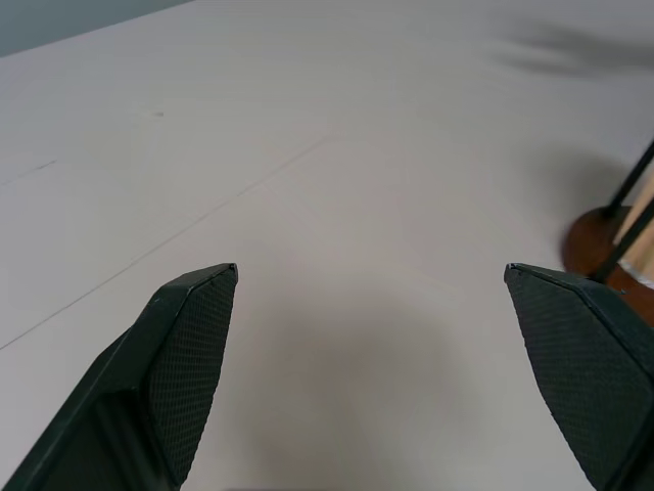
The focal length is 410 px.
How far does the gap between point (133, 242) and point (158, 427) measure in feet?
0.755

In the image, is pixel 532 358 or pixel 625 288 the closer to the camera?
pixel 532 358

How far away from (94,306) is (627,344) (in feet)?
0.826

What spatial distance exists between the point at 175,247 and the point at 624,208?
29.6cm

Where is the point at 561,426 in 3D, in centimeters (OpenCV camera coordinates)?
(4.6, 3.5, 7.8)

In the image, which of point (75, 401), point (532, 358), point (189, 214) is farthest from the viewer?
point (189, 214)

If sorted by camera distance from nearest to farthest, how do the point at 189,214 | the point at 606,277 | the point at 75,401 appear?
the point at 75,401 < the point at 606,277 < the point at 189,214

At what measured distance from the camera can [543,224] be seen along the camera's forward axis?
265 millimetres

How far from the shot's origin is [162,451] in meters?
0.064

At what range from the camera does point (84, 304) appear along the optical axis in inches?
9.24

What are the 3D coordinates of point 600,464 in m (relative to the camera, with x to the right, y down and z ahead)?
(0.046, 0.037, 0.067)

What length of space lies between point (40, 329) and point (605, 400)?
10.38 inches

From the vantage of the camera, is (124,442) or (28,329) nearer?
(124,442)

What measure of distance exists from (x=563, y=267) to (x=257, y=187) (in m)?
0.211

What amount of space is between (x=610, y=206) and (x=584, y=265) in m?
0.055

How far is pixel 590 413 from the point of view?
0.228ft

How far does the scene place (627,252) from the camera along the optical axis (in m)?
0.220

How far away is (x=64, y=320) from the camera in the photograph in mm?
228

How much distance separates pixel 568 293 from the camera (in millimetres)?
76

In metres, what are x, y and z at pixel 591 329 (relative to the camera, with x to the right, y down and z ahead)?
(0.046, 0.015, 0.070)

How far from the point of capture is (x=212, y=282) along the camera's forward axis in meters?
0.086

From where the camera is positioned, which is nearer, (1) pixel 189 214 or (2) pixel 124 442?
(2) pixel 124 442

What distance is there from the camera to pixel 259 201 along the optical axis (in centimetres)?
28.9
